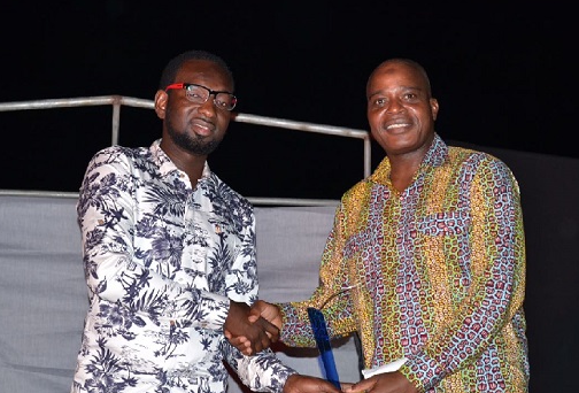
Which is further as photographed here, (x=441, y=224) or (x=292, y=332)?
(x=292, y=332)

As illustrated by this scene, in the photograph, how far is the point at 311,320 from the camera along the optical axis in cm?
310

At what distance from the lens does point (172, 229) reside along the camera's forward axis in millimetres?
2899

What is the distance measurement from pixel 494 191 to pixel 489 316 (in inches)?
16.9

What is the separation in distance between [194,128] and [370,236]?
2.57 feet

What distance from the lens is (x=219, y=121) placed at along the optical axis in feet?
10.2

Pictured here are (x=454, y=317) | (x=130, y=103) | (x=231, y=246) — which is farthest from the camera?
(x=130, y=103)

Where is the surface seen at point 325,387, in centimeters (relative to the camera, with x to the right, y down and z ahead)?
(13, 70, 296)

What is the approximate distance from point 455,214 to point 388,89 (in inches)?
21.9

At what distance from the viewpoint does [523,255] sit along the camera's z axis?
108 inches

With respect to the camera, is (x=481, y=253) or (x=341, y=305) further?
(x=341, y=305)

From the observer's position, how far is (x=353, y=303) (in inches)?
121

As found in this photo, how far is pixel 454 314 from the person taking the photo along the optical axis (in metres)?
2.65

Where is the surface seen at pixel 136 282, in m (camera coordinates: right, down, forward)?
(-0.51, 0.28, 2.67)

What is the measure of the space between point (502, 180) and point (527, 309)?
1.27 metres

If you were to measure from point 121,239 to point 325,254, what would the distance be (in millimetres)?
901

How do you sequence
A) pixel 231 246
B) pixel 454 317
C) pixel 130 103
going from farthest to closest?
1. pixel 130 103
2. pixel 231 246
3. pixel 454 317

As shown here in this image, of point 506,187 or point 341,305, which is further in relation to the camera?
point 341,305

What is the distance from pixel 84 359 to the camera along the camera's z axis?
9.01ft

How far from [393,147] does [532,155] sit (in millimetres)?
1134

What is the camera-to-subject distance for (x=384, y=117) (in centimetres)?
300

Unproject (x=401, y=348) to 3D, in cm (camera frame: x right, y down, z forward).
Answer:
(37, 51, 269)

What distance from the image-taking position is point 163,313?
274 cm
